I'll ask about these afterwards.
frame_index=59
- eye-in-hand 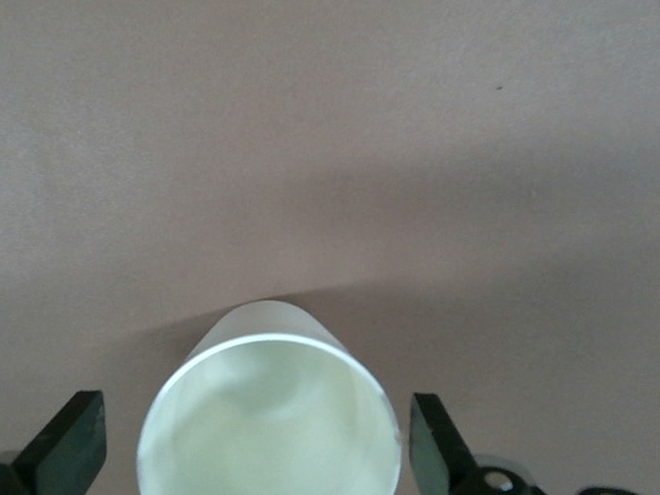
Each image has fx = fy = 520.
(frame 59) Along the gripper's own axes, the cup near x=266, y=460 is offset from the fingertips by 0.1cm to the right, 3.4cm down and 3.7cm forward.
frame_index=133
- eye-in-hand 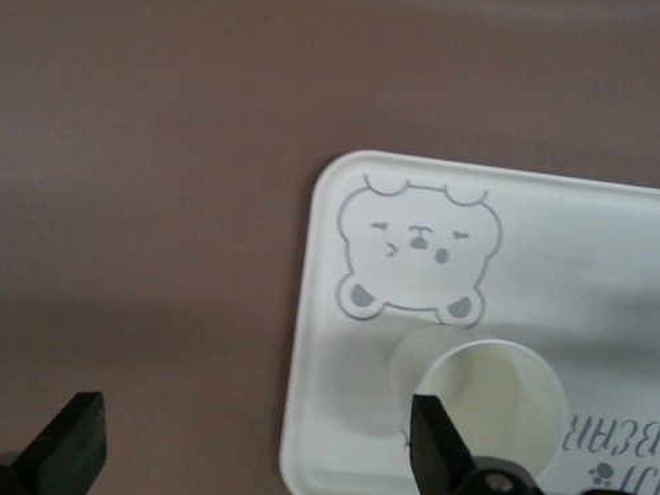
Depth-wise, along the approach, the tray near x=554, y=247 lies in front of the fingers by 16.4cm.
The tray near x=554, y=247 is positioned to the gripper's right.
